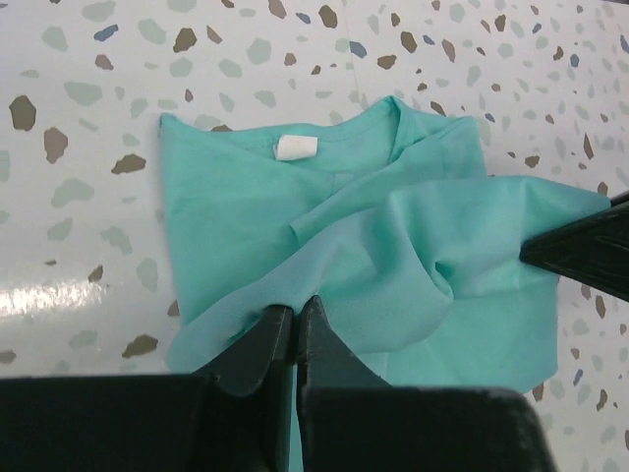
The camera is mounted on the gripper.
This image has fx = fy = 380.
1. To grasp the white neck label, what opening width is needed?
16 millimetres
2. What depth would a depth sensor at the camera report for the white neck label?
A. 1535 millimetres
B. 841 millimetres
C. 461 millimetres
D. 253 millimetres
D
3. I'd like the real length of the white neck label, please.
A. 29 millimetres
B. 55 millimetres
A
